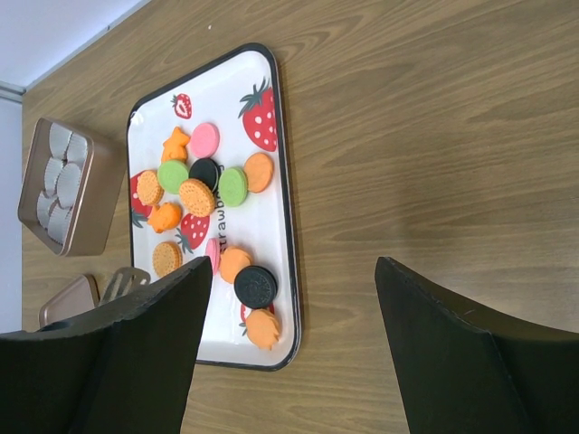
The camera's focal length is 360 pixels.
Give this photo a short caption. Toy food pieces on a strawberry tray
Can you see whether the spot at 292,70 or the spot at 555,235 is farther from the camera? The spot at 292,70
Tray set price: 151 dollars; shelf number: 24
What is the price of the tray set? 151 dollars
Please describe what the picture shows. A gripper's dark fingers reach over a wooden surface holding a white strawberry-patterned tray of colourful toy-like discs, with a brownish tin of white round pieces beside it.
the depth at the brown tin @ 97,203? 0.518 m
